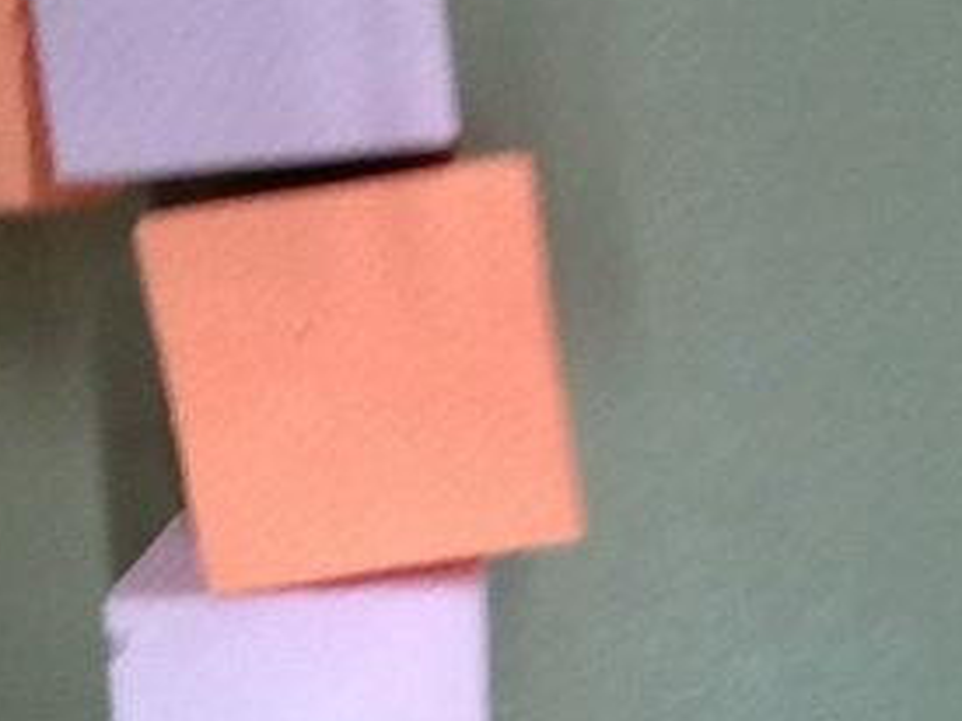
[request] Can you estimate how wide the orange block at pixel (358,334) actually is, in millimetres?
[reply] About 57 mm across.
